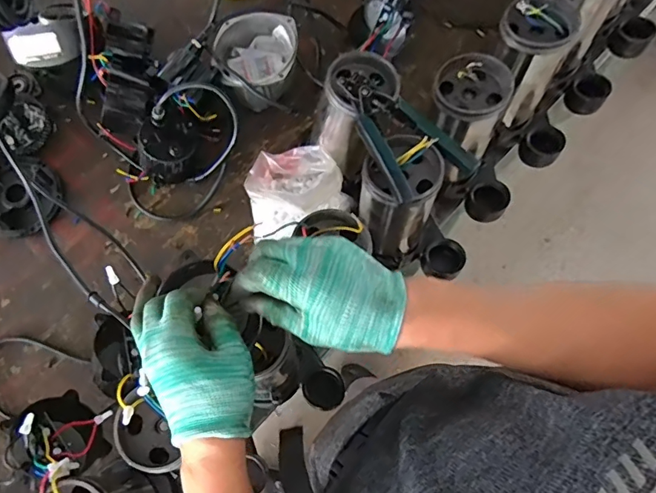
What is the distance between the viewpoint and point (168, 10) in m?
0.827

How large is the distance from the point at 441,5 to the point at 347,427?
721 millimetres

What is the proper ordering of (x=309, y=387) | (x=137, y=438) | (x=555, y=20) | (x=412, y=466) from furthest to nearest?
(x=555, y=20), (x=309, y=387), (x=137, y=438), (x=412, y=466)

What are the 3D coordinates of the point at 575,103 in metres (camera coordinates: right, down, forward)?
(0.372, -0.212, 0.808)

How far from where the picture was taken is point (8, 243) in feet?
2.194

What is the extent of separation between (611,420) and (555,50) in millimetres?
518

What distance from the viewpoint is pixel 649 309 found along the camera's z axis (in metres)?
0.373

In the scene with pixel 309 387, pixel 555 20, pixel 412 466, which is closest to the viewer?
pixel 412 466

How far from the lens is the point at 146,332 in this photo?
36.6 cm

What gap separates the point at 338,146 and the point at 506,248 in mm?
1086

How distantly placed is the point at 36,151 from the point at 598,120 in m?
1.968

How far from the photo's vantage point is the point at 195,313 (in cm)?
36.8

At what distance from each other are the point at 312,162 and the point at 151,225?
0.873 feet

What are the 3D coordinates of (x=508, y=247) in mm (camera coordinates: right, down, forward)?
(568, 15, 1607)

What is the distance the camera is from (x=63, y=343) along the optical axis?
0.631 meters

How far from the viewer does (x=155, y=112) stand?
662 millimetres

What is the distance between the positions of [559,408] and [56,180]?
2.400ft

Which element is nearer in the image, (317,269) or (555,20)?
(317,269)

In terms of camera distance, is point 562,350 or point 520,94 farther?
point 520,94

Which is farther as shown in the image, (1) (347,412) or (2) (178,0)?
(2) (178,0)

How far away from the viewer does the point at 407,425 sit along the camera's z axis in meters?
0.365

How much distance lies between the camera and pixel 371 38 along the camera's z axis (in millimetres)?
807

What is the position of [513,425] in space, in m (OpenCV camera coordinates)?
(0.122, 0.121, 0.319)
